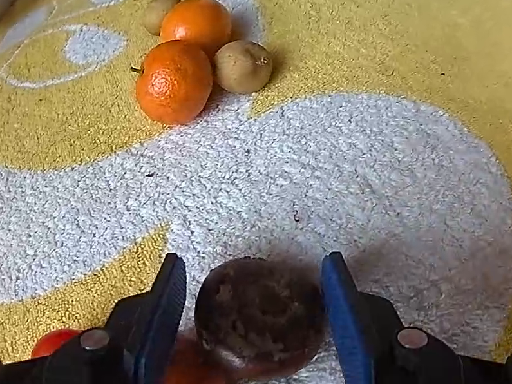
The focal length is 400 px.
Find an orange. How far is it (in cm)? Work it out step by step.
Pixel: (172, 87)
Endpoints: (162, 123), (187, 42)
Size in pixels = sqrt((187 - 162)^2 + (123 - 42)^2) = 85 px
Real size ≈ 3.9 cm
Depth = focal length * real size / size in pixels = 400 * 3.9 / 85 = 18.4 cm
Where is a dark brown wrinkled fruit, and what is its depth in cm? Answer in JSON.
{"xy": [258, 311], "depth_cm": 10.1}
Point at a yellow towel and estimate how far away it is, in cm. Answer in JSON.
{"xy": [430, 131], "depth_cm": 16.3}
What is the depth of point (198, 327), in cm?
10.5
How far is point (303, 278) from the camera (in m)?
0.112
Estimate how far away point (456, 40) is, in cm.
19.5
